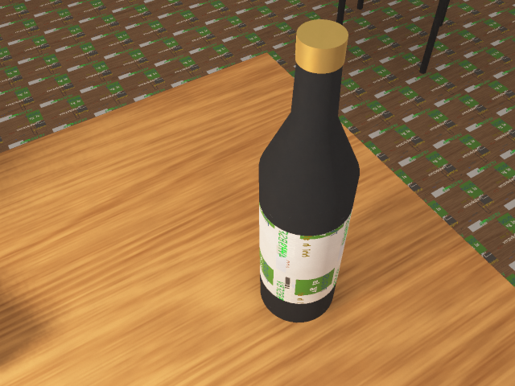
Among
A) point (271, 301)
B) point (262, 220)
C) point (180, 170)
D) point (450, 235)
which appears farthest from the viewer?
point (180, 170)

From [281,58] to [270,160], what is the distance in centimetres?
193.9

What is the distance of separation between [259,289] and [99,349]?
166mm

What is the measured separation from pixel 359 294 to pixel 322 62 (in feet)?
0.981

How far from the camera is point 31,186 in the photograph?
621 mm

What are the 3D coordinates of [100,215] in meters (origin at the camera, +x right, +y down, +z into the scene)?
(-0.182, 0.026, 0.592)

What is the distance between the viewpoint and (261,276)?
0.486 metres

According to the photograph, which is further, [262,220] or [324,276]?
[324,276]

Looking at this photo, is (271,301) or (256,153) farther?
(256,153)

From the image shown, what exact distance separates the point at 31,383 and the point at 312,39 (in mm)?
397

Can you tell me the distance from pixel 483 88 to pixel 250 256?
185.1 centimetres

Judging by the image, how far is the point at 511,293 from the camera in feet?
1.714

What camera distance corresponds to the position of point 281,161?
35.6 centimetres

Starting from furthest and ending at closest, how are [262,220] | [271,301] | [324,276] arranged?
[271,301], [324,276], [262,220]

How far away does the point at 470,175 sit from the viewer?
177.9 cm

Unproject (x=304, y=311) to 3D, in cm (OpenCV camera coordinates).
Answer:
(4.5, 11.3, 48.7)

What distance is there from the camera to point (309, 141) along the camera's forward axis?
0.339 metres

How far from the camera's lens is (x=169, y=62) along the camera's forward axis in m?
2.210

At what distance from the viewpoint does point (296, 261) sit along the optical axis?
0.419 meters

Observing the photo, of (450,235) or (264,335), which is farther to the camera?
(450,235)

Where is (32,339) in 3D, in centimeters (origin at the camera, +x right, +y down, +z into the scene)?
(-21.8, 14.3, 49.6)

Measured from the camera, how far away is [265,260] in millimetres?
450

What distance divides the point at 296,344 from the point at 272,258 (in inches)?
4.28
